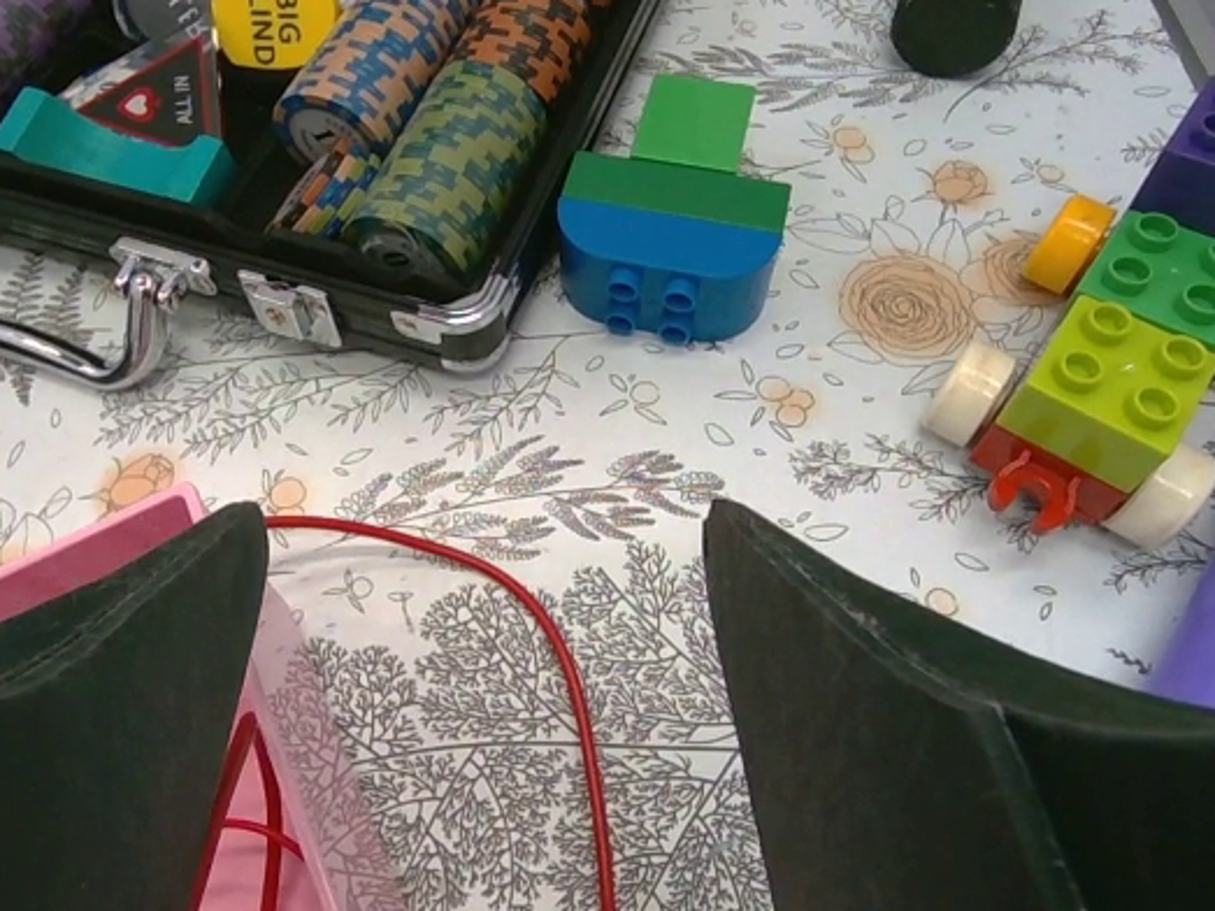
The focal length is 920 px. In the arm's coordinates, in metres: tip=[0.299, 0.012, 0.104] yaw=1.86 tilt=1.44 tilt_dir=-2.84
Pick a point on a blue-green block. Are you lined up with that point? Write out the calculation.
Blue-green block: pixel (672, 235)
Going straight down, the gripper lands at: (519, 684)
Offset right in the picture ≈ 0.046 m
Offset up in the picture ≈ 0.114 m
Picture right, in the arm's axes = (cos(yaw), sin(yaw)) = (cos(1.86), sin(1.86)) = (-0.285, 0.958)
Picture up, in the arm's axes = (-sin(yaw), cos(yaw)) = (-0.958, -0.285)
Move = offset right * picture right + offset up * picture up = 0.046 * (-0.285, 0.958) + 0.114 * (-0.958, -0.285) = (-0.122, 0.012) m
Goal = tip + move = (0.299, 0.012) + (-0.122, 0.012) = (0.177, 0.024) m
Distance to move = sqrt((-0.122)^2 + 0.012^2) = 0.123 m
Lined up (within 0.02 m)? 0.123 >= 0.02, so no
